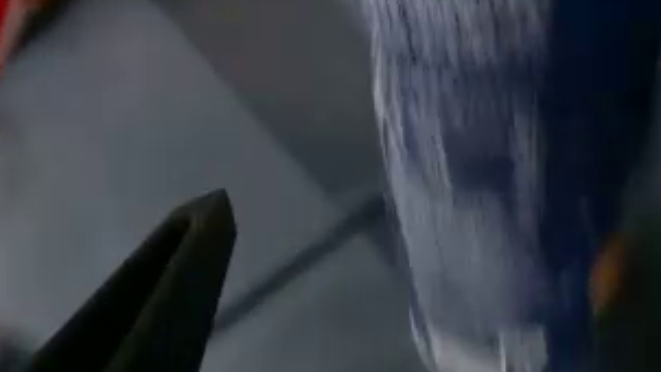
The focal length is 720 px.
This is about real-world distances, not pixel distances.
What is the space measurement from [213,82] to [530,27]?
0.250m

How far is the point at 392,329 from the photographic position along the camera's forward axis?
0.249 m

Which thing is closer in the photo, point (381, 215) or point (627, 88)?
point (627, 88)

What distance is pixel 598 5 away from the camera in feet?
0.271

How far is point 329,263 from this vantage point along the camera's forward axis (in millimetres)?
267

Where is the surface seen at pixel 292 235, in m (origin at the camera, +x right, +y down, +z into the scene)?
(-0.013, 0.019, 0.277)

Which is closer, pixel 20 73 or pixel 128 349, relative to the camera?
pixel 128 349

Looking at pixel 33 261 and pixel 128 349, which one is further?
pixel 33 261

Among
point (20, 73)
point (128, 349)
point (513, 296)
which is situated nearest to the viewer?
point (128, 349)

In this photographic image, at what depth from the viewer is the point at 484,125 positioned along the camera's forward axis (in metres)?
0.102

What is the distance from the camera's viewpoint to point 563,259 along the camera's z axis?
135mm

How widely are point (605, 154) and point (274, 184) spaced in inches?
7.54

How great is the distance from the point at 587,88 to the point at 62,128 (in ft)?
0.897

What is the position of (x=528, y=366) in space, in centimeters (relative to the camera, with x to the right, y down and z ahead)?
(5.4, 4.9, 18.7)

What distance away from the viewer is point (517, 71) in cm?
9.1

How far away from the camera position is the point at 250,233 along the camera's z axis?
0.282 meters

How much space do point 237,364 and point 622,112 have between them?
7.29 inches

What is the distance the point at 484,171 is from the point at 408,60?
0.083 feet

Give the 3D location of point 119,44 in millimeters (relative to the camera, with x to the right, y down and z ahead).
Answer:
(-90, -61, 345)

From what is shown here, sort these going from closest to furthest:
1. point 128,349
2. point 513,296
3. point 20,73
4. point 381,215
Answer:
point 128,349 < point 513,296 < point 381,215 < point 20,73

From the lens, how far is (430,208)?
127 millimetres

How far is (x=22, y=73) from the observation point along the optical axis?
348 mm

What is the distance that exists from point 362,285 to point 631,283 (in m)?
0.095
